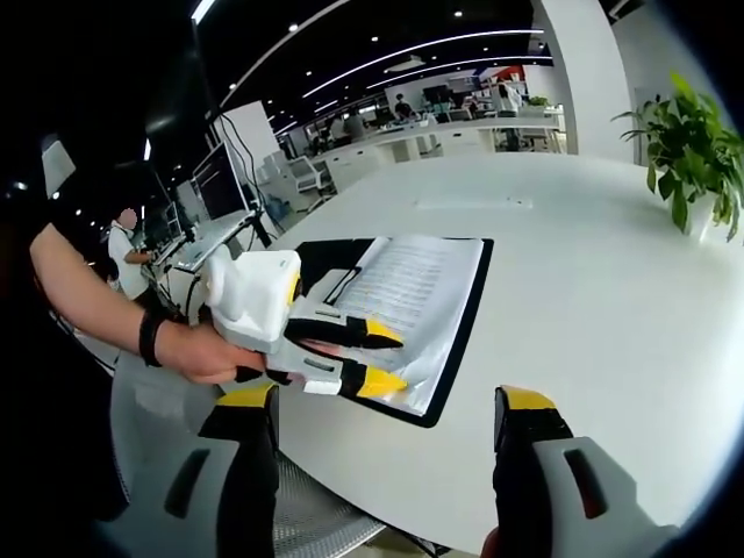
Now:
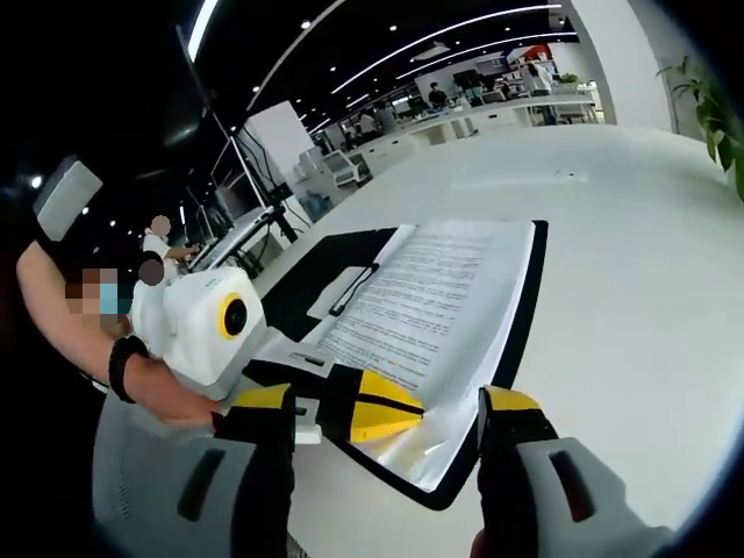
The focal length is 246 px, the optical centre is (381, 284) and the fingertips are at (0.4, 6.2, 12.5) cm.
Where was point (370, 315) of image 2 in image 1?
[360, 302]
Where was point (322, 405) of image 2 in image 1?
[345, 364]
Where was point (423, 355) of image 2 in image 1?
[403, 329]
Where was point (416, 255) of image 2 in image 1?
[392, 260]
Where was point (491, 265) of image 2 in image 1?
[449, 272]
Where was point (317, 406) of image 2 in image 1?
[342, 365]
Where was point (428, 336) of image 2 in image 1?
[406, 317]
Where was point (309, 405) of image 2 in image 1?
[336, 364]
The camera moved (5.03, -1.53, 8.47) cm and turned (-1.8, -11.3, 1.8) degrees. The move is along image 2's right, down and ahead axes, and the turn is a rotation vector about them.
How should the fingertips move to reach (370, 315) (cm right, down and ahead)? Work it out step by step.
In image 1: (360, 302)
Lens distortion: small
Corrected for the turn = (360, 302) rotated by (1.8, 11.3, -1.8) degrees = (409, 294)
Disparity in x = 409 - 370 = 39 px
Pixels from centre = 409 - 381 = 28 px
Depth = (focal length * move right - pixels from centre * move ahead) / disparity = (246 * 5.03 - 28 * 8.47) / 39 = (1237.38 - 237.16) / 39 = 1000.22 / 39 = 25.6 cm
Right of the camera = (x - centre x) * depth / focal length = (370 - 381) * 25.6 / 246 = -1.1 cm
Down from the camera = (y - centre y) * depth / focal length = (315 - 284) * 25.6 / 246 = 3.2 cm
Offset = (right, down, depth) - fingertips = (-1.1, 3.2, 25.6) - (0.4, 6.2, 12.5) = (-1.5, -3.0, 13.1) cm
Between the fingers? no
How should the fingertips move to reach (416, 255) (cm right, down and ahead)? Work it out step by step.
In image 1: (392, 260)
Lens distortion: small
Corrected for the turn = (392, 260) rotated by (1.8, 11.3, -1.8) degrees = (441, 250)
Disparity in x = 441 - 416 = 25 px
Pixels from centre = 441 - 381 = 60 px
Depth = (focal length * move right - pixels from centre * move ahead) / disparity = (246 * 5.03 - 60 * 8.47) / 25 = (1237.38 - 508.2) / 25 = 729.18 / 25 = 29.2 cm
Right of the camera = (x - centre x) * depth / focal length = (416 - 381) * 29.2 / 246 = 4.2 cm
Down from the camera = (y - centre y) * depth / focal length = (255 - 284) * 29.2 / 246 = -3.4 cm
Offset = (right, down, depth) - fingertips = (4.2, -3.4, 29.2) - (0.4, 6.2, 12.5) = (3.8, -9.6, 16.7) cm
Between the fingers? no
